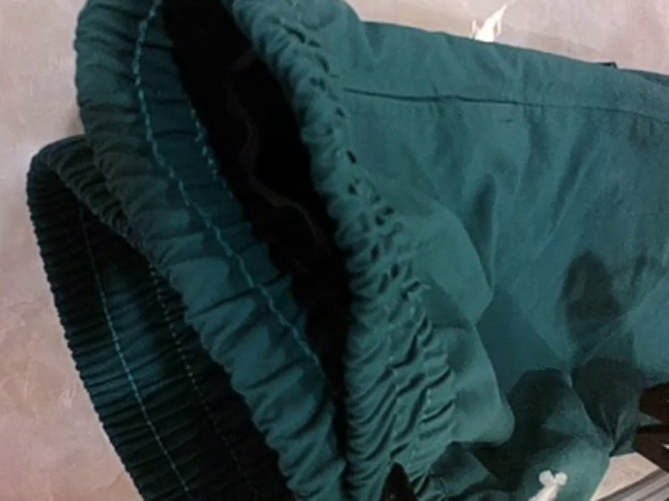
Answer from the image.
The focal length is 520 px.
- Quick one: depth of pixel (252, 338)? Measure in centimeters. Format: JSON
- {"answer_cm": 7.4}
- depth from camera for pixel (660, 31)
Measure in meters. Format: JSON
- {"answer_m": 0.326}
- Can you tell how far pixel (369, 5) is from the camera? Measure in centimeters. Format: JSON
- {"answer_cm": 23.6}
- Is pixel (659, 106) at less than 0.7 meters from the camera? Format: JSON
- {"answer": true}
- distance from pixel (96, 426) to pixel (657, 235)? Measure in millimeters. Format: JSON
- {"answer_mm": 361}
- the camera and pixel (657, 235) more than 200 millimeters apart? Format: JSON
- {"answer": true}
